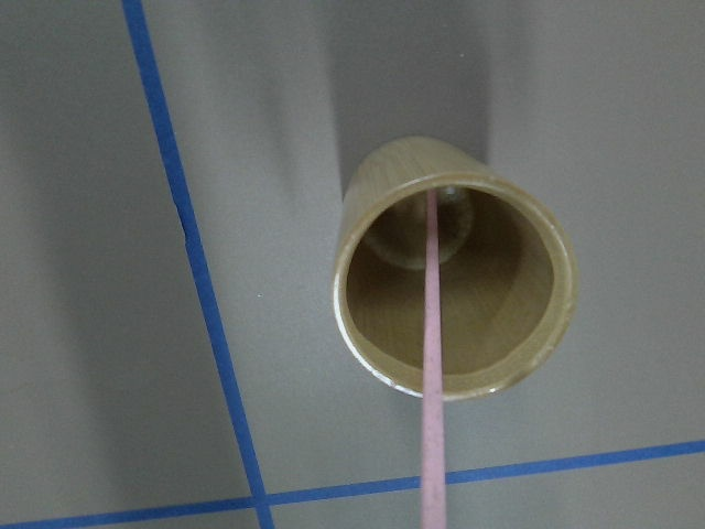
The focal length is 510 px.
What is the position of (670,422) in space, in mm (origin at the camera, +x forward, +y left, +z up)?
(335, -209, -105)

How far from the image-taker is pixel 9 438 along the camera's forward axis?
340mm

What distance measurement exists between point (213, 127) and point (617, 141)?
0.720 ft

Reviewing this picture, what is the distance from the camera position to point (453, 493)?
35.3cm

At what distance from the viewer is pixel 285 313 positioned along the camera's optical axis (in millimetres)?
310

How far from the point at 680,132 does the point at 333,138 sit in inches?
7.41

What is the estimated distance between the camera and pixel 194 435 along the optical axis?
0.339 m

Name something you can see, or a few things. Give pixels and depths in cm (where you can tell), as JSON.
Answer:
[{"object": "tan wooden cup", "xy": [375, 186]}, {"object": "salmon-pink chopstick", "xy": [432, 364], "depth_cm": 15.2}]

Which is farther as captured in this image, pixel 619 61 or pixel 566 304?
pixel 619 61

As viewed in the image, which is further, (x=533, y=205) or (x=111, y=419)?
(x=111, y=419)

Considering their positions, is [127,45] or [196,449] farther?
[196,449]

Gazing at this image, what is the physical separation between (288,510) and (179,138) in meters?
0.260

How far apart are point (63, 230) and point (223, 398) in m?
0.139

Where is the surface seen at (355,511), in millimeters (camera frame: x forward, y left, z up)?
(359, -1, -176)

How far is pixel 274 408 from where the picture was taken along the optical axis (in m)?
0.332

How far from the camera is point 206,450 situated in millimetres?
342

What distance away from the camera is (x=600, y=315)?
31.0 cm

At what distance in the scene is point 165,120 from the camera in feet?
0.899
